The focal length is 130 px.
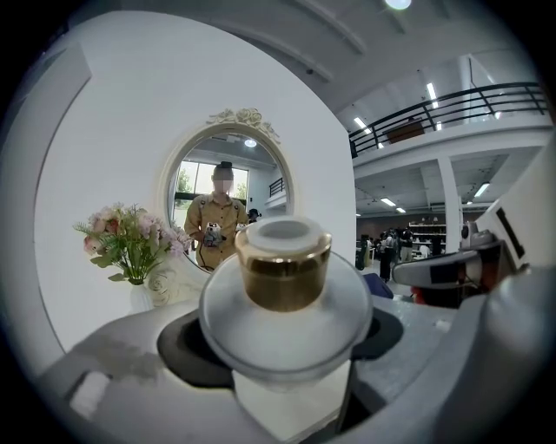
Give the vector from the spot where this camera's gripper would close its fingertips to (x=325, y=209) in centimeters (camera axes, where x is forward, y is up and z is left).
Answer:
(56.0, 13.1, -23.3)

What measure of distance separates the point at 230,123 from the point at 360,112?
5.285m

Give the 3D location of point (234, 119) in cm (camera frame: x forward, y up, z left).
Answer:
(39.8, 39.1, 16.6)

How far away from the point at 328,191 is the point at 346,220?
0.854ft

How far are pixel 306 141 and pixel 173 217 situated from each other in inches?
26.34

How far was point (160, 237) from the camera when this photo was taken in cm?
25.0

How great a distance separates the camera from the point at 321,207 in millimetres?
650

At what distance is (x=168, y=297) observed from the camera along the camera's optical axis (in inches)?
12.09

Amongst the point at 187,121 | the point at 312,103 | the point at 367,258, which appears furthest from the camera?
the point at 367,258

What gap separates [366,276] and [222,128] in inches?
46.36

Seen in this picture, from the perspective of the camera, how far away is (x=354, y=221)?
0.907 meters

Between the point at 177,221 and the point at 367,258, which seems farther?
the point at 367,258

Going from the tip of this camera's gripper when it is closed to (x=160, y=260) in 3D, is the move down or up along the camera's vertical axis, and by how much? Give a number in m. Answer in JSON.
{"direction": "down", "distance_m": 0.049}

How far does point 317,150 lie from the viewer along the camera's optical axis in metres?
0.657

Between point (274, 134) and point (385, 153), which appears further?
point (385, 153)

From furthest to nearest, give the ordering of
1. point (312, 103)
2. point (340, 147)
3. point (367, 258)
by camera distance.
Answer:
point (367, 258)
point (340, 147)
point (312, 103)

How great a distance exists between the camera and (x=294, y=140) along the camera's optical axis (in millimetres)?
554

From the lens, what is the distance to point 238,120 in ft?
1.333

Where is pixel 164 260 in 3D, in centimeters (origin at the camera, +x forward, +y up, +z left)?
(30.5, -10.8, 33.7)

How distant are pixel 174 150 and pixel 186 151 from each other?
40mm

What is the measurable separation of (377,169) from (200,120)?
2.876 m

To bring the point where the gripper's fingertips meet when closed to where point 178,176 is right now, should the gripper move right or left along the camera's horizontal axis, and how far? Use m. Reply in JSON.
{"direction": "left", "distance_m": 0.335}

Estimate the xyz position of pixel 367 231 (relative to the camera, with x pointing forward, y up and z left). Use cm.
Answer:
(516.6, -31.5, -389.0)

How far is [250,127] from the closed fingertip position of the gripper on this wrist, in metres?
0.550

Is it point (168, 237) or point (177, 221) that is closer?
point (168, 237)

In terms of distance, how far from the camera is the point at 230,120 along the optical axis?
39.3 cm

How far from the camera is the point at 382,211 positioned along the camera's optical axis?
184.76 inches
